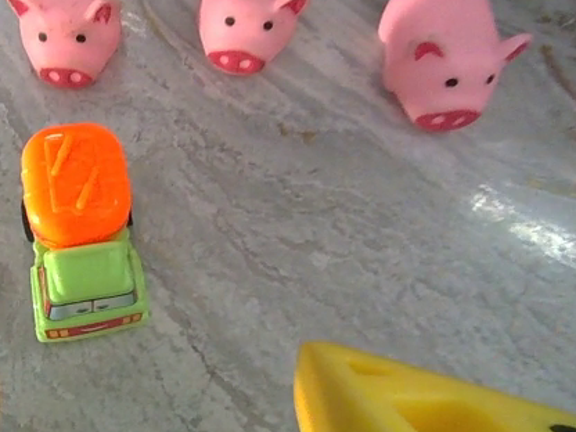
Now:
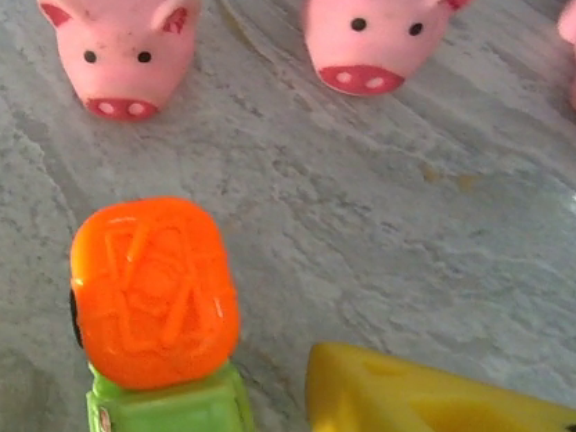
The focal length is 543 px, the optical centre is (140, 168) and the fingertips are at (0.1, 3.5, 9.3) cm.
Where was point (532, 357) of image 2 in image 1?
[343, 253]
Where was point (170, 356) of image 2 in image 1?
[81, 217]
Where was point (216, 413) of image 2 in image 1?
[112, 259]
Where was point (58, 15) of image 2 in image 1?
[21, 7]
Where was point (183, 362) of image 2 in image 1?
[90, 222]
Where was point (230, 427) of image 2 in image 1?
[120, 266]
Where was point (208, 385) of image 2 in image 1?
[107, 241]
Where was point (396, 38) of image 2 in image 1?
[255, 31]
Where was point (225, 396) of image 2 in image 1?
[118, 247]
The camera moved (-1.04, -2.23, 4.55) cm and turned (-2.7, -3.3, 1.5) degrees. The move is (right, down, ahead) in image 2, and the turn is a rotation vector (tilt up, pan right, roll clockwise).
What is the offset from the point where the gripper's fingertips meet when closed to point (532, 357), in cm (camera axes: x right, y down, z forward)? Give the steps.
Same point in image 1: (343, 253)
Lens distortion: small
Corrected for the turn = (343, 253) rotated by (2.7, 3.3, -1.5) degrees = (380, 223)
Parallax in x = 380 − 532 = -152 px
Pixels from centre = 380 − 140 = 240 px
Depth = (focal length × move right − pixels from centre × move ahead) / parallax = (543 × (-1.04) − 240 × 4.55) / (-152) = (-564.72 − 1092) / (-152) = -1656.72 / (-152) = 10.9 cm
Right of the camera ≈ 8.0 cm
Down from the camera ≈ 3.9 cm
From the fingertips = (right, down, depth) − fingertips = (8.0, 3.9, 10.9) − (0.1, 3.5, 9.3) = (7.9, 0.4, 1.6) cm
Would the fingertips close on that exact spot? no
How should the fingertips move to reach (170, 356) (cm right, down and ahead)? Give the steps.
Same point in image 1: (81, 217)
Lens distortion: small
Corrected for the turn = (81, 217) rotated by (2.7, 3.3, -1.5) degrees = (114, 192)
Parallax in y = 192 − 356 = -164 px
Pixels from centre = 192 − 168 = 24 px
Depth = (focal length × move down − pixels from centre × move ahead) / parallax = (543 × (-2.23) − 24 × 4.55) / (-164) = (-1210.89 − 109.2) / (-164) = -1320.09 / (-164) = 8.0 cm
Right of the camera = (x − centre x) × depth / focal length = (170 − 140) × 8.0 / 543 = 0.4 cm
Down from the camera = (y − centre y) × depth / focal length = (356 − 168) × 8.0 / 543 = 2.8 cm
From the fingertips = (right, down, depth) − fingertips = (0.4, 2.8, 8.0) − (0.1, 3.5, 9.3) = (0.3, -0.7, -1.3) cm
Would the fingertips close on that exact spot? maybe
